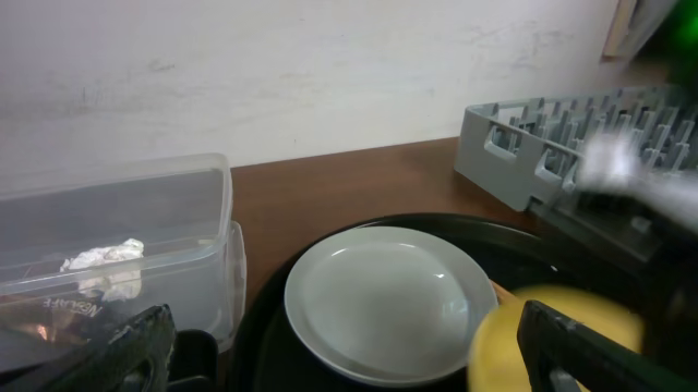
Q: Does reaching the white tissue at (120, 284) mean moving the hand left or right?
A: Left.
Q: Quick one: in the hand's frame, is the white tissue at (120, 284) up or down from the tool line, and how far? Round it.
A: Down: 8 centimetres.
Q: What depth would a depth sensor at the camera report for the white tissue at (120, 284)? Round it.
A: 23 centimetres.
